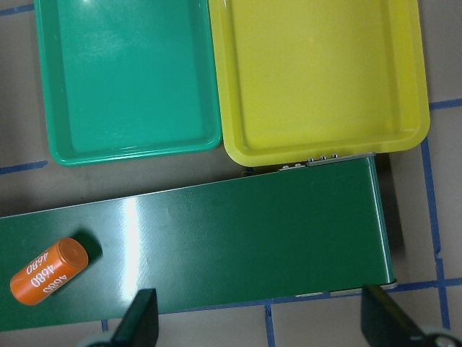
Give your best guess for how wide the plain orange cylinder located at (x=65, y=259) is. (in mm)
47mm.
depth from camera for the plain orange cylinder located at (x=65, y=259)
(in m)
0.405m.
